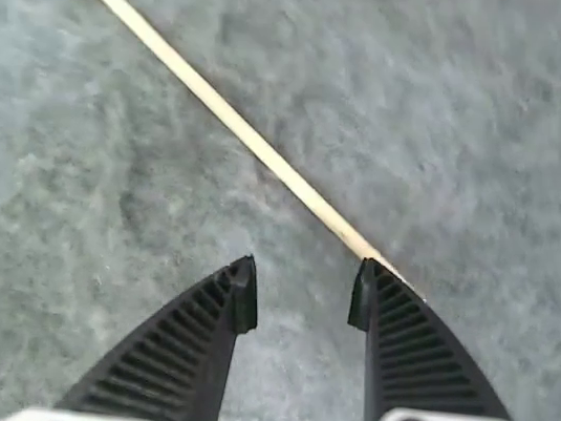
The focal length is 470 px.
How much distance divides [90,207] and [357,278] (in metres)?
0.096

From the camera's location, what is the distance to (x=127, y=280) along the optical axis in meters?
0.163

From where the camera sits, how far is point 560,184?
6.58 inches

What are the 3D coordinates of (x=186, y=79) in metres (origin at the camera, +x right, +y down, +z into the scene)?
(-0.033, -0.046, 0.166)

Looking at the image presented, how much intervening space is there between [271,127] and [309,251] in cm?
4.6

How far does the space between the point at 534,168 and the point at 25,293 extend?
182 millimetres

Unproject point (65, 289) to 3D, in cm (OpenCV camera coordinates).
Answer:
(-7.3, 2.7, 16.3)

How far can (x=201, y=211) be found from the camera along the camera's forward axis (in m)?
0.165

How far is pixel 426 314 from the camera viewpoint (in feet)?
0.347

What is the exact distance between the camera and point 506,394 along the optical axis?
0.166 metres

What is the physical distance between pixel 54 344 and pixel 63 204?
0.047 m

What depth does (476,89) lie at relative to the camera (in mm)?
167

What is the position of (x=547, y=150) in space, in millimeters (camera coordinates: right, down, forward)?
(95, -21, 167)

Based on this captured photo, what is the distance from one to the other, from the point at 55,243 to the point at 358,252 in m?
0.104

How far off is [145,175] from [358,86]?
81 millimetres

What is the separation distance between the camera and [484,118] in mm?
167

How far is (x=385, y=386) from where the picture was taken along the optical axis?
8.7 centimetres

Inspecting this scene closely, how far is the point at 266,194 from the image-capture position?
0.165 metres
